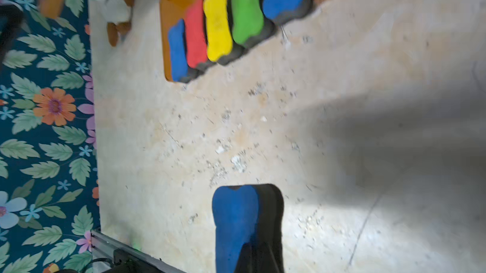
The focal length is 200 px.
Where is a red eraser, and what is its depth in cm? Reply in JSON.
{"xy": [194, 18], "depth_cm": 23.1}
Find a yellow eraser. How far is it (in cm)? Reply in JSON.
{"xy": [220, 39], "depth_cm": 20.3}
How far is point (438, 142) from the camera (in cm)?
12.7
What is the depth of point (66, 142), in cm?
60.3
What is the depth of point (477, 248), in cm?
11.7
